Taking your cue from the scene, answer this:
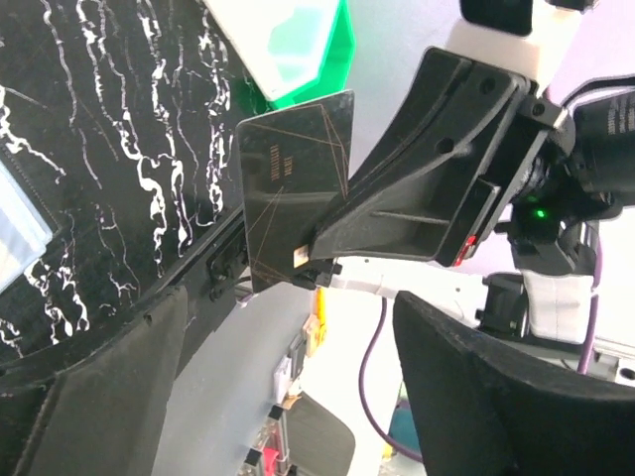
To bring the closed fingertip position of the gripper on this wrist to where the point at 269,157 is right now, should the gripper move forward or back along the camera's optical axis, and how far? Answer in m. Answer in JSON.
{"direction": "forward", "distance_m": 0.025}

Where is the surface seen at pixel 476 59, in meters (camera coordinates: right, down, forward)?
(0.079, -0.090, 0.219)

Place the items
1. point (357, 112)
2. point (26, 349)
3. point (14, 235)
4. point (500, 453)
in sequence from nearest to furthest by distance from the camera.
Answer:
point (500, 453)
point (14, 235)
point (26, 349)
point (357, 112)

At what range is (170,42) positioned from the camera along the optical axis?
1.306 ft

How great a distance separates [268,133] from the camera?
0.551ft

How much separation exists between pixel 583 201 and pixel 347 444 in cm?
96.4

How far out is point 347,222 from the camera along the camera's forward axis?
20.1 centimetres

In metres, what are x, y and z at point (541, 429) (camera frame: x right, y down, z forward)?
(0.031, 0.027, 0.061)

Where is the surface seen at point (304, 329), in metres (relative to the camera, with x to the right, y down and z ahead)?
(-0.033, 0.218, 1.018)

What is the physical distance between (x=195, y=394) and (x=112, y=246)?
29.4 cm

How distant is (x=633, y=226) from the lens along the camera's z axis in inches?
28.12

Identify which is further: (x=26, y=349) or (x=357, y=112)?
(x=357, y=112)

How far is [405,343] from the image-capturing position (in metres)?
0.131

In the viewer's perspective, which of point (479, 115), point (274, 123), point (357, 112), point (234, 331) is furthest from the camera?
point (357, 112)

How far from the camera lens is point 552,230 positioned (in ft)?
0.973

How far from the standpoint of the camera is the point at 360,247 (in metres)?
0.218

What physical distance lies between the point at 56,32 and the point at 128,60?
2.80 inches

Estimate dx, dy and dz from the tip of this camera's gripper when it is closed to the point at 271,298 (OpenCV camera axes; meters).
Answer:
(-0.075, 0.093, 0.637)

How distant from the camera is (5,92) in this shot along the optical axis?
0.864ft

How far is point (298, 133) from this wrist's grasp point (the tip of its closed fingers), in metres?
0.067

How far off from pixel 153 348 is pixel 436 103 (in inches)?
6.79

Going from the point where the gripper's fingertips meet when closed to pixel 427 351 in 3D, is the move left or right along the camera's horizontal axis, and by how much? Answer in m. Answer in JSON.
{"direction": "right", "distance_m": 0.039}

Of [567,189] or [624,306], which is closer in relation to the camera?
[567,189]

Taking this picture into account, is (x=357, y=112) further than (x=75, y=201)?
Yes

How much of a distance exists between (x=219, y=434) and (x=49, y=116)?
56.8 cm

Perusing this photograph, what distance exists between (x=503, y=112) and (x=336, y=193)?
0.283 feet

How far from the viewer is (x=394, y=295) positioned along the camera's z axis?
1.800 feet
